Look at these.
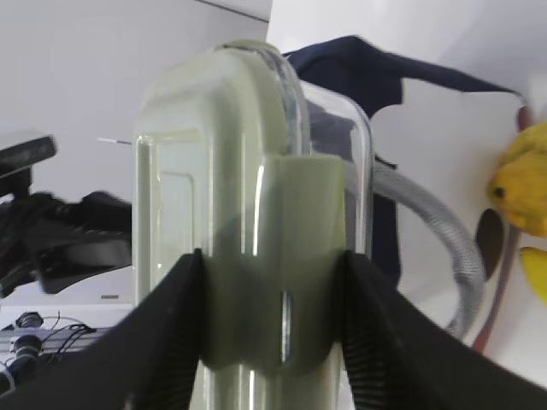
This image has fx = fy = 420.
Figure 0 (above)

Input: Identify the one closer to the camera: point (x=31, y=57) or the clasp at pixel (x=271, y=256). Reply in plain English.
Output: The clasp at pixel (x=271, y=256) is closer.
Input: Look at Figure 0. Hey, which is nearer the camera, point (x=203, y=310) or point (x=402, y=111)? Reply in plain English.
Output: Point (x=203, y=310), I think.
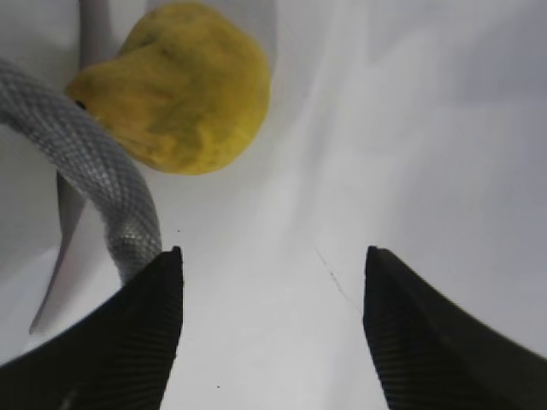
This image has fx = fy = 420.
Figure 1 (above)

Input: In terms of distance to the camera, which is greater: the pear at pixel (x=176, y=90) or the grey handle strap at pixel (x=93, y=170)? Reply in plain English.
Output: I think the pear.
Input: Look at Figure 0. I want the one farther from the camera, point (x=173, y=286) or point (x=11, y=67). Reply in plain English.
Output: Farther: point (x=11, y=67)
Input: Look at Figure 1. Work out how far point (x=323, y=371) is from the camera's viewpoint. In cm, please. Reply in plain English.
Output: Point (x=323, y=371) sits about 24.1 cm away.
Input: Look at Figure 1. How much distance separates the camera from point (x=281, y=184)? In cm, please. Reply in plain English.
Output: 22.4 cm.
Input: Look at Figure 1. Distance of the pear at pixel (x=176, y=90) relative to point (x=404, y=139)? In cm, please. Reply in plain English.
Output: I'd say 11.8 cm.
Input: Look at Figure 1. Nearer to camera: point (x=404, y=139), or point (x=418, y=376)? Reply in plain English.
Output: Point (x=418, y=376) is the nearer one.
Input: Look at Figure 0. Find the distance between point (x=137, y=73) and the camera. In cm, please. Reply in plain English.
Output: About 104.8 cm.
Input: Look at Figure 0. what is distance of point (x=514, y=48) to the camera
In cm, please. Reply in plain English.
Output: Roughly 34.8 cm.
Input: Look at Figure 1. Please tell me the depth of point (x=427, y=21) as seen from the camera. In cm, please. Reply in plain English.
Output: Point (x=427, y=21) sits about 20.0 cm away.
